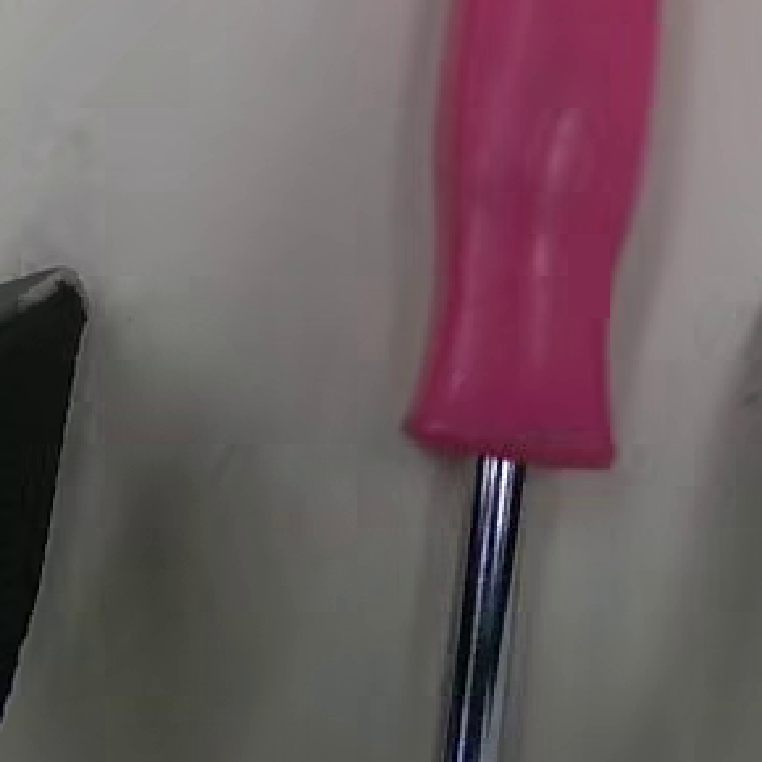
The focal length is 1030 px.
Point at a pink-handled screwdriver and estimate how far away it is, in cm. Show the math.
Pixel: (555, 51)
Edges: (439, 226), (619, 246)
Size in pixels = √((619 - 439)² + (246 - 226)²) = 181 px
True size ≈ 1.7 cm
Depth = focal length · true size / size in pixels = 1030 · 1.7 / 181 = 9.7 cm
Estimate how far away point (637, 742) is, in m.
0.091
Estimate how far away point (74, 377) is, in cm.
9.9
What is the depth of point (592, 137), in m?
0.093
